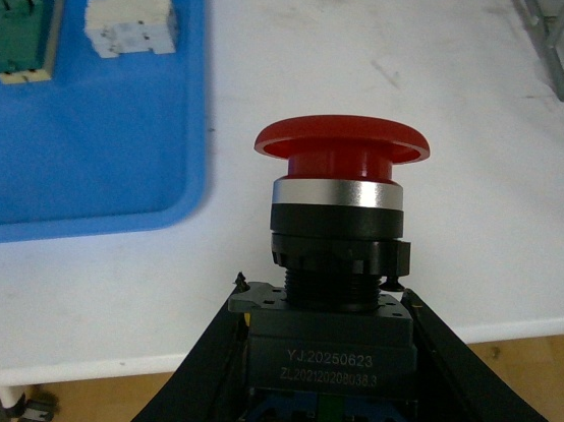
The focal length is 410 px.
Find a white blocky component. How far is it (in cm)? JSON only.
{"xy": [131, 22], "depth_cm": 36.9}
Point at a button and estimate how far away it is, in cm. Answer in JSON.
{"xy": [339, 206], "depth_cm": 7.7}
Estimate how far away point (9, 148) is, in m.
0.350
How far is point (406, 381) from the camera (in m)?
0.072
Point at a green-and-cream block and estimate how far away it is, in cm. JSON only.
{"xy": [23, 22], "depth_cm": 37.2}
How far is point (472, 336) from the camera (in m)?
0.282
